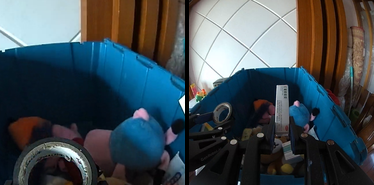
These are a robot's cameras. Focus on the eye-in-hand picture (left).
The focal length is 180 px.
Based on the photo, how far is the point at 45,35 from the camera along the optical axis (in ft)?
2.406

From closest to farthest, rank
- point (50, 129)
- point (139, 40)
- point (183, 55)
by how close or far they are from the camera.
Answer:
point (50, 129), point (139, 40), point (183, 55)

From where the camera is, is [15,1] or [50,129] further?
[15,1]

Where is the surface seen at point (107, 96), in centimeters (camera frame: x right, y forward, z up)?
(4.6, 53.5, -1.0)

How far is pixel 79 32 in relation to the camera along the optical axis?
796mm

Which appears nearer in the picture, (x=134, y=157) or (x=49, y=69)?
(x=134, y=157)

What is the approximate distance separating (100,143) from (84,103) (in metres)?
0.285

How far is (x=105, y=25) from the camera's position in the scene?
2.347 feet

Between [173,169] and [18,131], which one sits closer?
[173,169]

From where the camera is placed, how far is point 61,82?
0.554 metres

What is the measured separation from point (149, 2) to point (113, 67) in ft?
1.478

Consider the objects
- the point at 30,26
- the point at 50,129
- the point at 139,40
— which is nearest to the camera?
the point at 50,129

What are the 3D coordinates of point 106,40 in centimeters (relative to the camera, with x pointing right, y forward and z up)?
(4.8, 53.5, 16.3)

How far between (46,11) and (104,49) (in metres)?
0.341

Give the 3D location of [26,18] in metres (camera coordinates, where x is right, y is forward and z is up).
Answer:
(-0.252, 0.665, 0.325)

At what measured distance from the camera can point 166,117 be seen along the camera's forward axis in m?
0.315

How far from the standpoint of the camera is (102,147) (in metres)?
0.332

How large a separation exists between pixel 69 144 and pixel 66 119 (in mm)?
511

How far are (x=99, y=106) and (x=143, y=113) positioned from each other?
0.309 meters

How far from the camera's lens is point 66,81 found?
55.8cm

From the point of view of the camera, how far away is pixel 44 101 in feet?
1.826

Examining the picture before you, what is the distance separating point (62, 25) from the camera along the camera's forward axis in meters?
0.745

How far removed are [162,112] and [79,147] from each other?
0.259 m
